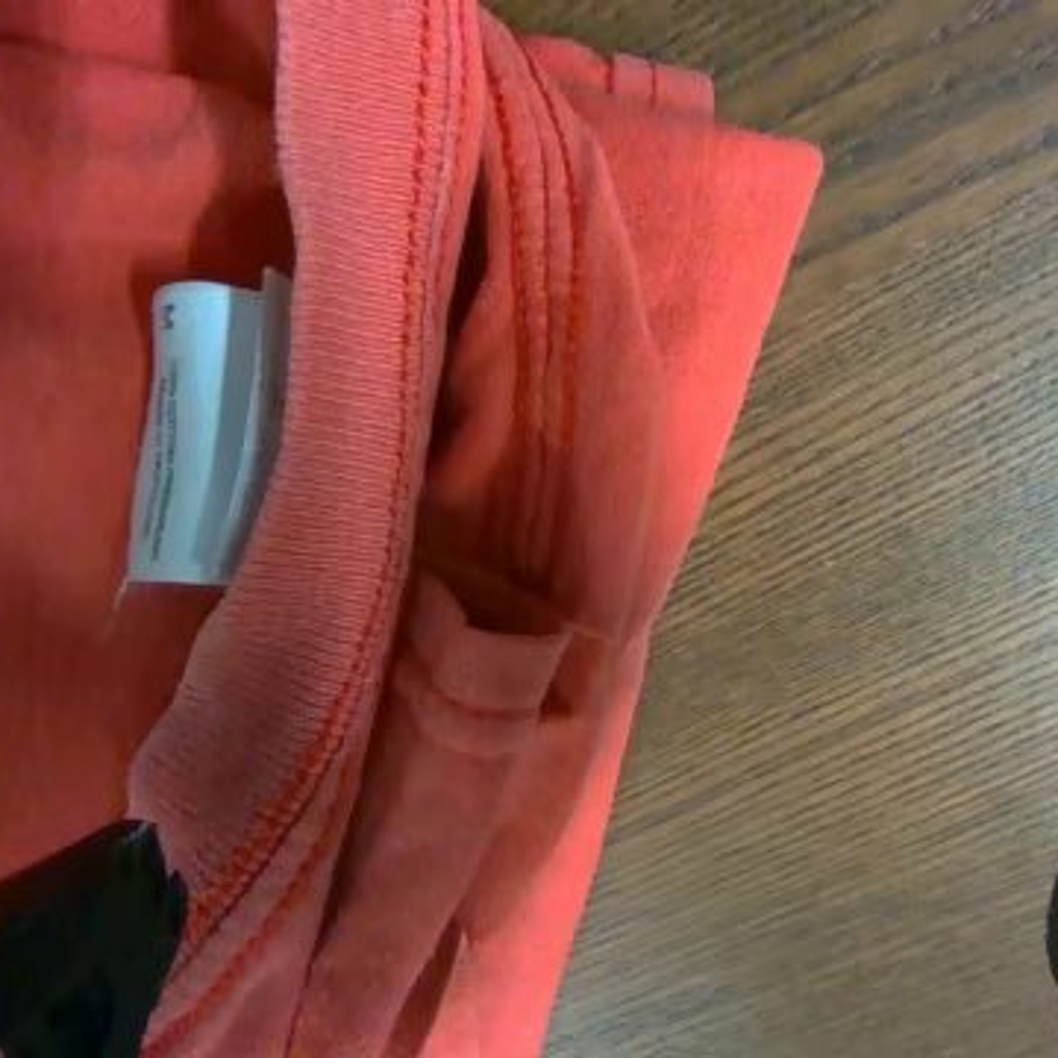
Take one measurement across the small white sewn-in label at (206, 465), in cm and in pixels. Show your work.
Actual size ≈ 3.3 cm
Edge pixels: (194, 584), (225, 286)
Apparent size = √((225 − 194)² + (584 − 286)²) = 300 px
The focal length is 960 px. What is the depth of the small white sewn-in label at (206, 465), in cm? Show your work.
Distance = focal length × actual size ÷ apparent size = 960 × 3.3 ÷ 300 = 10.6 cm
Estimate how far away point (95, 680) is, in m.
0.114
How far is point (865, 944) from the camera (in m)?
0.181
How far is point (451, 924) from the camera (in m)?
0.127
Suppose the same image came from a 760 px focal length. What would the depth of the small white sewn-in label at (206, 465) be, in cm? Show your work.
Distance = focal length × actual size ÷ apparent size = 760 × 3.3 ÷ 300 = 8.4 cm
